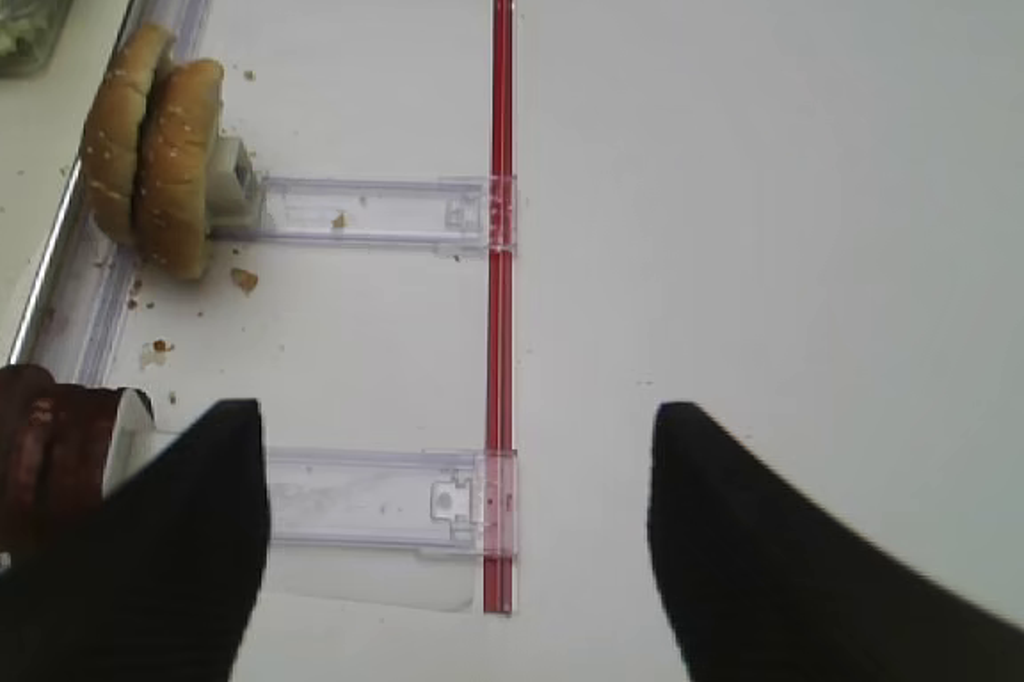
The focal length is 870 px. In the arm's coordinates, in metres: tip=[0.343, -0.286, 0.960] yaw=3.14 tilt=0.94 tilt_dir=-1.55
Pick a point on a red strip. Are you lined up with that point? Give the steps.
Red strip: at (496, 567)
Where the gripper would land if lowered vertically: (476, 654)
Gap right in the picture ≈ 0.007 m
Gap up in the picture ≈ 0.028 m
Picture right, in the arm's axes = (cos(yaw), sin(yaw)) = (cos(3.14), sin(3.14)) = (-1.000, 0.002)
Picture up, in the arm's axes = (-sin(yaw), cos(yaw)) = (-0.002, -1.000)
Move = gap right * picture right + gap up * picture up = 0.007 * (-1.000, 0.002) + 0.028 * (-0.002, -1.000) = (-0.007, -0.028) m
New position = tip + move = (0.343, -0.286) + (-0.007, -0.028) = (0.336, -0.314) m
Length of the move = sqrt((-0.007)^2 + (-0.028)^2) = 0.029 m
Lined up (within 0.02 m)? 0.029 >= 0.02, so no
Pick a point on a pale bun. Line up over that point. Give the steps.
Pale bun: at (112, 126)
Where the gripper would land if lowered vertically: (476, 654)
Gap right in the picture ≈ -0.128 m
Gap up in the picture ≈ 0.164 m
Picture right, in the arm's axes = (cos(yaw), sin(yaw)) = (cos(3.14), sin(3.14)) = (-1.000, 0.002)
Picture up, in the arm's axes = (-sin(yaw), cos(yaw)) = (-0.002, -1.000)
Move = gap right * picture right + gap up * picture up = -0.128 * (-1.000, 0.002) + 0.164 * (-0.002, -1.000) = (0.128, -0.164) m
New position = tip + move = (0.343, -0.286) + (0.128, -0.164) = (0.471, -0.450) m
Length of the move = sqrt(0.128^2 + (-0.164)^2) = 0.208 m
Lined up before the move (within 0.02 m)? 0.208 >= 0.02, so no
